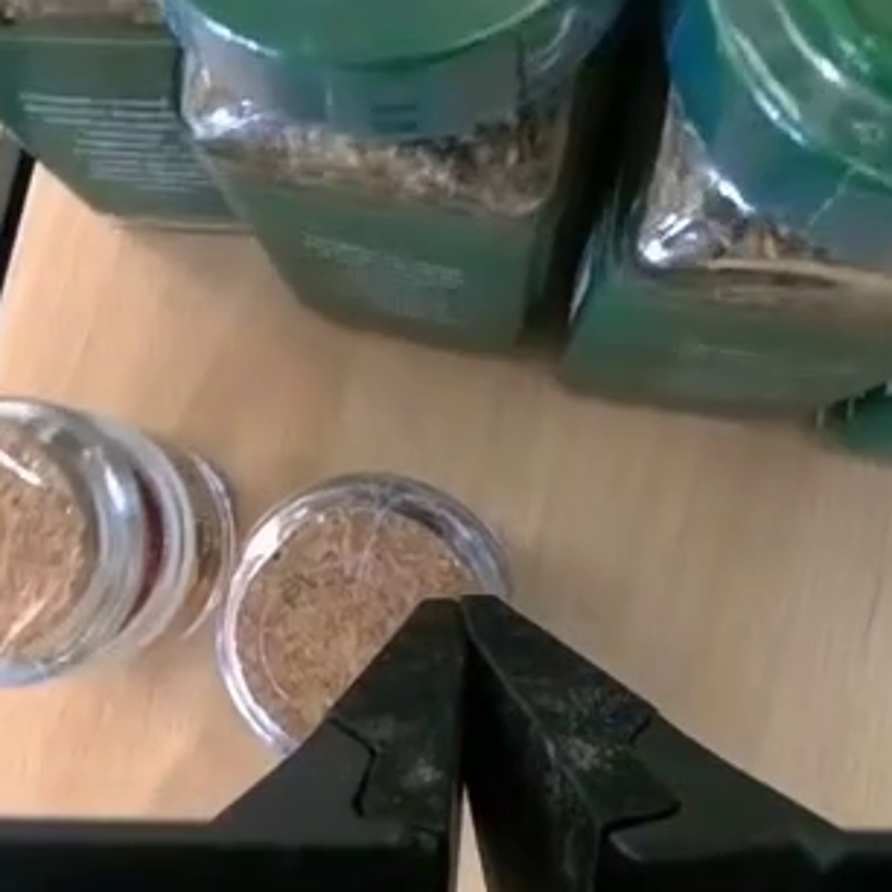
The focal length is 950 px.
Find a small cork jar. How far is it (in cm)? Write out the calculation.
Pixel: (42, 534)
Endpoints: (45, 403), (45, 677)
Size in pixels = 677 - 403 = 274 px
Actual size: about 3.5 cm
Depth = focal length * actual size / size in pixels = 950 * 3.5 / 274 = 12.1 cm
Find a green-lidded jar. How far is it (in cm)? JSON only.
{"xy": [30, 16], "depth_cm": 9.7}
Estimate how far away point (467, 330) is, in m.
0.147
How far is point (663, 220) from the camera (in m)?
0.082
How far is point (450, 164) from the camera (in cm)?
8.4
